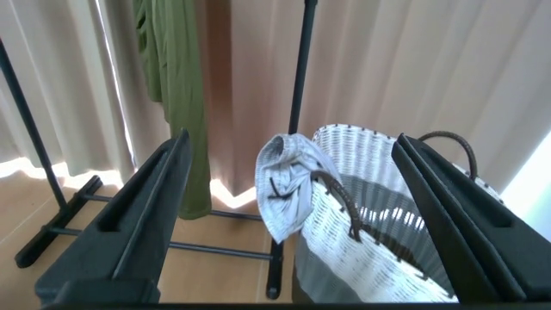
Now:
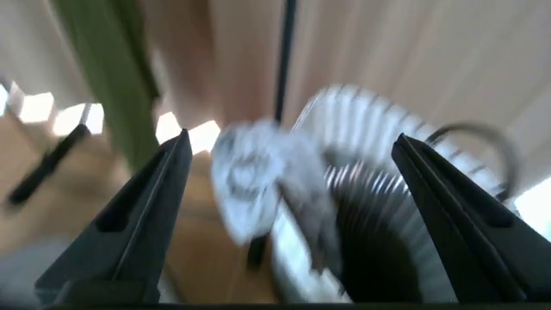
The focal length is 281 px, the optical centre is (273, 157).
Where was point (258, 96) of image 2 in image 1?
[266, 140]
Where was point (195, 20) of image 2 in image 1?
[220, 80]
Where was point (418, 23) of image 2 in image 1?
[384, 74]
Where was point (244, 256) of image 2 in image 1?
[268, 279]
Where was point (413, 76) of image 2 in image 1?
[387, 114]
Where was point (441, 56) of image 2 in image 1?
[404, 97]
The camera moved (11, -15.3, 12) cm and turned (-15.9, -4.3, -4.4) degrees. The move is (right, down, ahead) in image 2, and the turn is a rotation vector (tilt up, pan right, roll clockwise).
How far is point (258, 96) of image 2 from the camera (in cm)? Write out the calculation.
Match in image 1: (266, 140)
Lens distortion: small
Without the rotation = (266, 140) rotated by (15.9, 4.3, 4.4) degrees = (292, 59)
Parallax in y = 59 − 96 = -37 px
Pixels from centre = 59 − 157 = -98 px
Depth = (focal length × move down − pixels from centre × move ahead) ÷ parallax = (281 × (-15.3) − (-98) × 12) ÷ (-37) = (-4299.3 − (-1176)) ÷ (-37) = -3123.3 ÷ (-37) = 84.4 cm
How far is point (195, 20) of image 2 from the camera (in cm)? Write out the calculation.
Match in image 1: (220, 80)
Lens distortion: small
Without the rotation = (220, 80) rotated by (15.9, 4.3, 4.4) degrees = (246, -15)
Parallax in x = 246 − 195 = 51 px
Pixels from centre = 246 − 273 = -27 px
Depth = (focal length × move right − pixels from centre × move ahead) ÷ parallax = (281 × 11 − (-27) × 12) ÷ 51 = (3091 − (-324)) ÷ 51 = 3415 ÷ 51 = 67.0 cm
